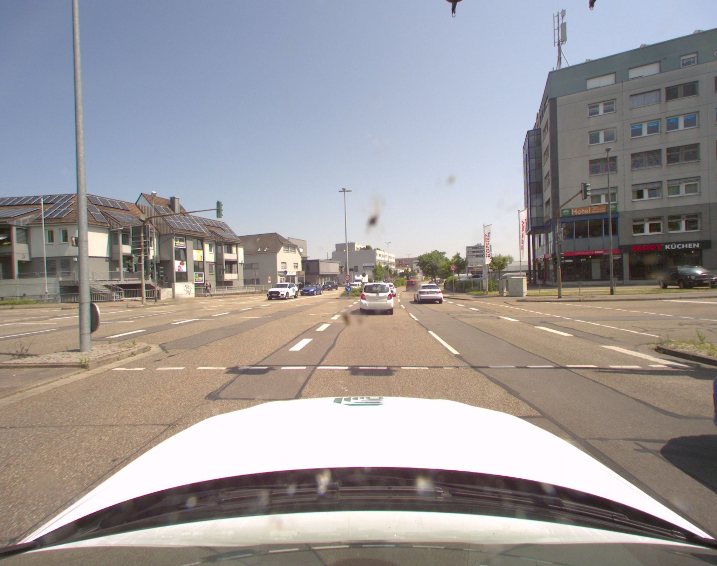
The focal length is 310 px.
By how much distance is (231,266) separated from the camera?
49557 millimetres

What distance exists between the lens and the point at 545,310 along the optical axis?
14.9 metres

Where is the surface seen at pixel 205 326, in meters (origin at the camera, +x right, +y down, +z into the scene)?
(-5.58, 1.55, 11.10)

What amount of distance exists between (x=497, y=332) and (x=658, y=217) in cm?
3906

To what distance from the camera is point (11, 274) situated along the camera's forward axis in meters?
30.4

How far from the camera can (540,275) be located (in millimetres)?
44814

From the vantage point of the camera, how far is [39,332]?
1038cm

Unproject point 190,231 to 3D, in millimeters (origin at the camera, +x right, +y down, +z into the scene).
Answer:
(-21846, -6628, 39479)

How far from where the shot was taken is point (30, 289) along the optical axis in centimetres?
2873

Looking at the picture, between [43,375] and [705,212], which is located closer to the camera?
[43,375]

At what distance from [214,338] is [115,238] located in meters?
34.4

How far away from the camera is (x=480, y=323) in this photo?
11240 mm

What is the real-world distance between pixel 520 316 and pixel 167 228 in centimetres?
3930

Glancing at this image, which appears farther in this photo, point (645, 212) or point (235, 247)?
point (235, 247)

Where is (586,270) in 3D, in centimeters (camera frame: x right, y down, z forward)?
(2675, -150, 3669)

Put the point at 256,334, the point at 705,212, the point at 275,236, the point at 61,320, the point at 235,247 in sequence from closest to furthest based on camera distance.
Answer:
the point at 256,334
the point at 61,320
the point at 705,212
the point at 235,247
the point at 275,236

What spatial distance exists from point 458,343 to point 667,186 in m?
36.6

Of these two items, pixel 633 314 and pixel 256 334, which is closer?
pixel 256 334

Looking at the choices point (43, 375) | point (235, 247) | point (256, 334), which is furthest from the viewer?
point (235, 247)

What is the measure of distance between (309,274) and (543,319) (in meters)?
69.2

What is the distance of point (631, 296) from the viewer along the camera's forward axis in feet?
66.0

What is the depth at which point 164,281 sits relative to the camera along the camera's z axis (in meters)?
38.2

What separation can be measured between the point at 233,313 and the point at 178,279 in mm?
29855
